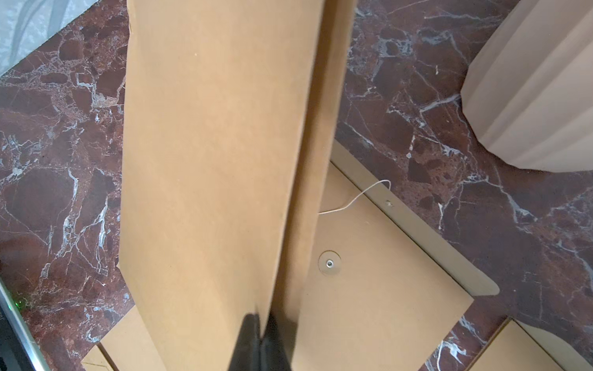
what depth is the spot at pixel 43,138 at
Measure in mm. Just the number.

292

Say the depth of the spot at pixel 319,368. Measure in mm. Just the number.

281

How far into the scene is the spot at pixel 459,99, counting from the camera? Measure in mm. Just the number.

351

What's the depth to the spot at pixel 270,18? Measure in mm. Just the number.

69

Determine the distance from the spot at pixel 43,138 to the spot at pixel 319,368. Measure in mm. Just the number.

412

